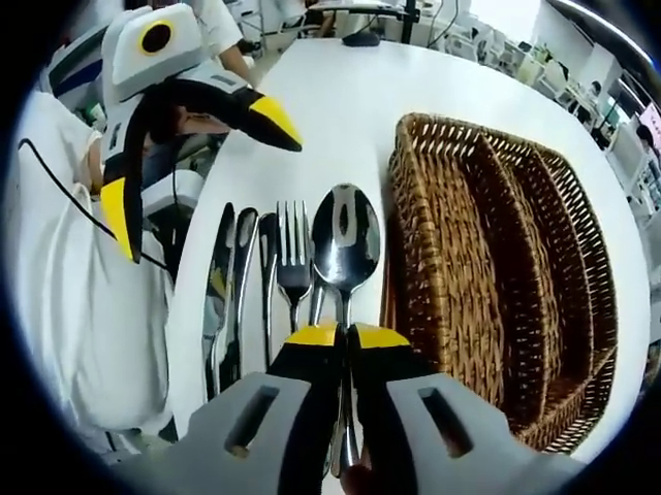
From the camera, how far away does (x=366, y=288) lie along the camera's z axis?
5.75 inches

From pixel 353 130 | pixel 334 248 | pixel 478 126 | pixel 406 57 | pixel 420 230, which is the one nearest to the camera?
pixel 420 230

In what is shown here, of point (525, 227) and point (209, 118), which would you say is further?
point (209, 118)

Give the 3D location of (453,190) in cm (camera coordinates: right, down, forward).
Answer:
(10.3, -3.8, 18.0)

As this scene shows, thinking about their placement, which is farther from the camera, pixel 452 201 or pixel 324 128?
pixel 324 128

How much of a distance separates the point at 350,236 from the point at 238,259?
8.7 cm

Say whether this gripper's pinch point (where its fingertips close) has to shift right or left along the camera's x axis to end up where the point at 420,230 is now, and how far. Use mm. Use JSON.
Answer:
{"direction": "right", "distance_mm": 32}

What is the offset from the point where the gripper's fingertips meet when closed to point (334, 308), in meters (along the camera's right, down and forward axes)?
(-0.016, -0.004, 0.012)

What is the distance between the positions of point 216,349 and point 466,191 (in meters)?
0.247

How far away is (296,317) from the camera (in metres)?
0.135

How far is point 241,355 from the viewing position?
0.396 ft

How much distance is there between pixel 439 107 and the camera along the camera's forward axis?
0.828 ft

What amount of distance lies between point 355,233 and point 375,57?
16.80 inches

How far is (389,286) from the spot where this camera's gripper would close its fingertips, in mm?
33

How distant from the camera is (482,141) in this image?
157 millimetres

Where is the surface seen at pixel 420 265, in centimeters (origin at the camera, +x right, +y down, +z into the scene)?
(4.3, 1.8, 11.4)

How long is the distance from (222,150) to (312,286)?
185mm

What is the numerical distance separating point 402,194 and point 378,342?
0.105 meters

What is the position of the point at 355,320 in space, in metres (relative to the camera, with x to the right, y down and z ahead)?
(0.009, 0.058, 0.136)

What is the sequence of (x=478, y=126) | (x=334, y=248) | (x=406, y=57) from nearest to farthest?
(x=334, y=248)
(x=478, y=126)
(x=406, y=57)

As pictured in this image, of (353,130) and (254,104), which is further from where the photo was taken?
(353,130)

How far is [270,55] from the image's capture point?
194.6cm

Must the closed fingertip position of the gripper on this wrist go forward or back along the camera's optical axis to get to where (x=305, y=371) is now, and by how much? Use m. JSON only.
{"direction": "back", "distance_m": 0.063}

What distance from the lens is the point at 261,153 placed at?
0.204 metres

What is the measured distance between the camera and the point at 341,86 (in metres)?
0.271

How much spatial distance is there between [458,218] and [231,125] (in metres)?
0.195

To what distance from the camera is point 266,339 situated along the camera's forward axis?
0.418 ft
